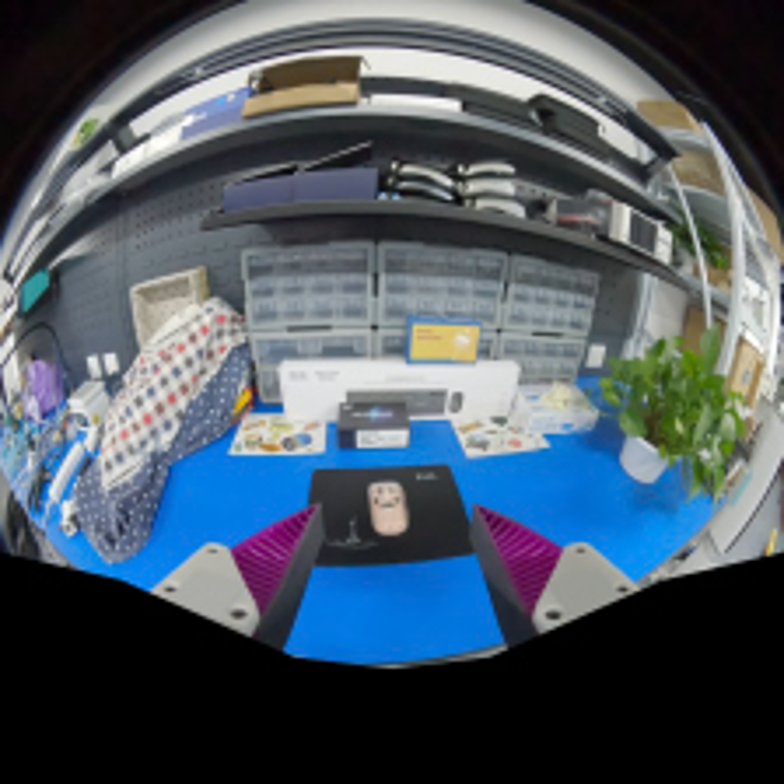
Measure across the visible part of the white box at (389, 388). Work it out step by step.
True size ≈ 54.1 cm
Endpoints: (281, 388), (516, 388)
Size in the image = 516 − 281 = 235 px
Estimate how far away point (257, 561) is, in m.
0.095
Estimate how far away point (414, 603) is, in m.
0.337
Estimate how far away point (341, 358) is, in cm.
68.8
